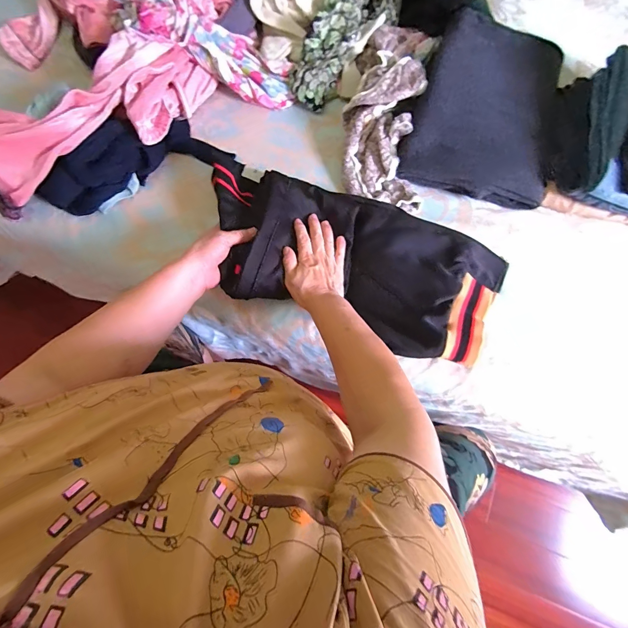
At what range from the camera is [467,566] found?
21.7 cm

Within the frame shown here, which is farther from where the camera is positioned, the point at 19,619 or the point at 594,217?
the point at 594,217

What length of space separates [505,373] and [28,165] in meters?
0.865

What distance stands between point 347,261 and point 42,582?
50.9 cm

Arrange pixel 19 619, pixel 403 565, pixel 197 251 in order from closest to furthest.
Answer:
pixel 19 619, pixel 403 565, pixel 197 251

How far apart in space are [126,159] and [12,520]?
59.4cm

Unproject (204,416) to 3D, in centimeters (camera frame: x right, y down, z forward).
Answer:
(-9.1, 8.5, 27.4)

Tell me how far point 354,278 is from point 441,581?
0.445m

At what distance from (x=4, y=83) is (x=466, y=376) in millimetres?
1068

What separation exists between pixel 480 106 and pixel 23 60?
948 mm

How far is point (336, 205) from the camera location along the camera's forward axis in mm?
573

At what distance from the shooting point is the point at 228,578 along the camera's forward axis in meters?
0.161

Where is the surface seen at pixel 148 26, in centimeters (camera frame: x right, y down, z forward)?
(-29.6, -51.4, 58.9)

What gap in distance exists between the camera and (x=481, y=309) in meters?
0.529

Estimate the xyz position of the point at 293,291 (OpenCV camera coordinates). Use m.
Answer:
(-0.032, -0.036, 0.513)

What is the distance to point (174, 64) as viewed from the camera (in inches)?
23.41

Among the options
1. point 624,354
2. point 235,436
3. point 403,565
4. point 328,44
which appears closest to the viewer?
point 403,565

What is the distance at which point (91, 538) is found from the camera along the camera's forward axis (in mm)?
167

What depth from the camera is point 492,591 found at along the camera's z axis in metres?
1.014

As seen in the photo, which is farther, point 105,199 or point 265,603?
point 105,199

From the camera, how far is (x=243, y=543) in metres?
0.178

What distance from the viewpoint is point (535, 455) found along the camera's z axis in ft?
2.112

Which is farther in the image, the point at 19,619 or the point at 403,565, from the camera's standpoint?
the point at 403,565
